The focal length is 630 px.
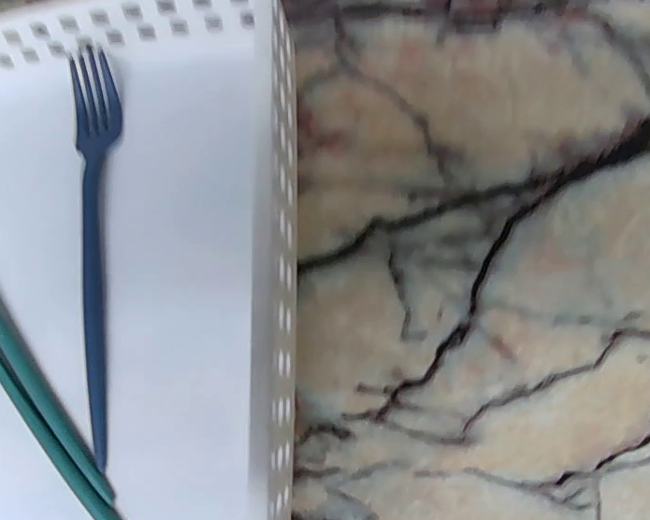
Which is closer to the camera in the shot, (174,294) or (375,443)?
(375,443)

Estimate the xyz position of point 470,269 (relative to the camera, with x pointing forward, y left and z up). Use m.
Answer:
(0.227, -0.054, -0.003)

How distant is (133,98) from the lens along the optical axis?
0.26 metres

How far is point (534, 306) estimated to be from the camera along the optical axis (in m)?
0.22

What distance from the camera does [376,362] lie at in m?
0.22

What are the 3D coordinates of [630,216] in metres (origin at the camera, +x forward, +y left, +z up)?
(0.222, -0.120, 0.017)

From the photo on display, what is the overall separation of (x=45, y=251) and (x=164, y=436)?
9.7 centimetres

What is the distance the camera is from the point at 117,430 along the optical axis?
23.2 cm

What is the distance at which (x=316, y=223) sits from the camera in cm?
23.8

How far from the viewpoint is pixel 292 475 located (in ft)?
0.70

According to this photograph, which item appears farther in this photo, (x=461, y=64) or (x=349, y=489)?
(x=461, y=64)

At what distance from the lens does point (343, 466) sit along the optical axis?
21.8 centimetres

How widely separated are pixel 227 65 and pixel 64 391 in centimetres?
15.3

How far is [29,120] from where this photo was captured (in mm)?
269

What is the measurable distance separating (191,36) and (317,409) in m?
0.16
